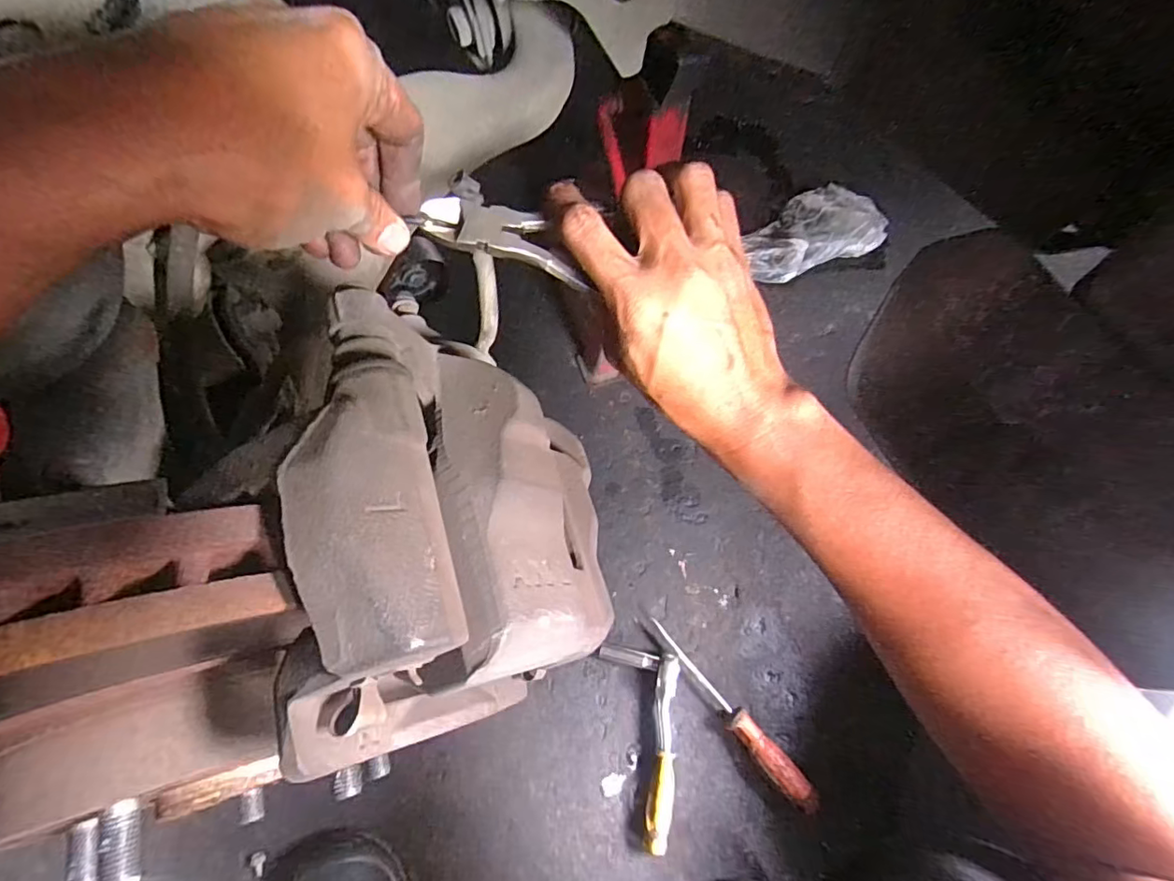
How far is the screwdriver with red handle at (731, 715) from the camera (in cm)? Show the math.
Opposite edges: (648, 617), (815, 810)
Real size ≈ 26.5 cm
Apparent size = sqrt((815 - 648)^2 + (810 - 617)^2) = 255 px
Focal length ≈ 550 px
Depth = focal length * real size / apparent size = 550 * 26.5 / 255 = 57.2 cm
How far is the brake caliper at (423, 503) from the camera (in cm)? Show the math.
Opposite edges: (355, 287), (355, 769)
Real size ≈ 18.3 cm
Apparent size = 769 - 287 = 482 px
Depth = focal length * real size / apparent size = 550 * 18.3 / 482 = 20.9 cm
